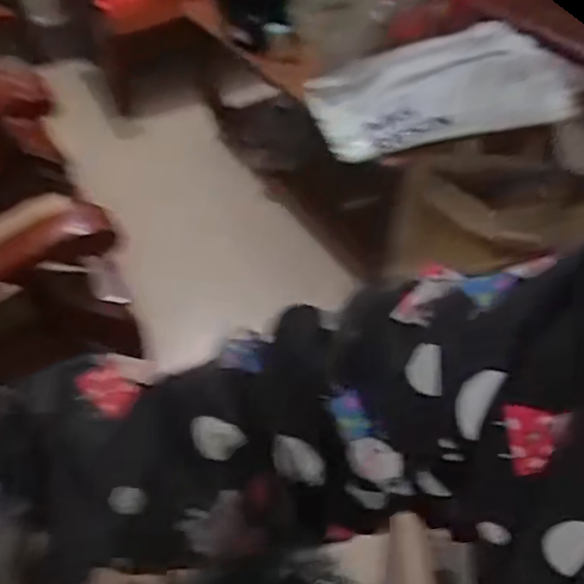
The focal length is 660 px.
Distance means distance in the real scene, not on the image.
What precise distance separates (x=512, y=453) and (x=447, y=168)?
46.80 inches

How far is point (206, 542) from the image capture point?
0.34 metres

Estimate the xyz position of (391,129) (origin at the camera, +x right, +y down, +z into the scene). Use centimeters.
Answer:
(21.3, -34.9, 142.7)

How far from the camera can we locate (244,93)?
8.889ft

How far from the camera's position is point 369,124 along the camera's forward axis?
4.666 feet

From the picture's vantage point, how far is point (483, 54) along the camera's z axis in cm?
158.9

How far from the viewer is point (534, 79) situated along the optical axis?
147.2 cm

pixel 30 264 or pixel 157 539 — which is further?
pixel 30 264

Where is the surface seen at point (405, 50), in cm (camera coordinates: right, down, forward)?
(27.2, -57.8, 159.3)

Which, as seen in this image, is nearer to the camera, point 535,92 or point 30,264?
point 30,264

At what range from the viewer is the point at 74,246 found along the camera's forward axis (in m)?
1.22

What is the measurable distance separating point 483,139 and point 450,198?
0.14m

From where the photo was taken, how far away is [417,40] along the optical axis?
163.4cm

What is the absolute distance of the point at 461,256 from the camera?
1.55 m

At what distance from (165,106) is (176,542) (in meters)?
2.66

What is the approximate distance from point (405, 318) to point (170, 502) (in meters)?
0.15

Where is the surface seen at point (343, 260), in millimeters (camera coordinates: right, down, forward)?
(180, -109, 2330)

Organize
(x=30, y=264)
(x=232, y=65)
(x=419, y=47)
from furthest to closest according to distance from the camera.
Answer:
(x=232, y=65) → (x=419, y=47) → (x=30, y=264)

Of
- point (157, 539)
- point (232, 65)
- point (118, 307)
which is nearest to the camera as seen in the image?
point (157, 539)

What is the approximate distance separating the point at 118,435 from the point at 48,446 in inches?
1.33

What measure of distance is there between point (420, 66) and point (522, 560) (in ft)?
4.66

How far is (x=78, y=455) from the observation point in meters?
0.33

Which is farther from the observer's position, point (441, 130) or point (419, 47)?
point (419, 47)
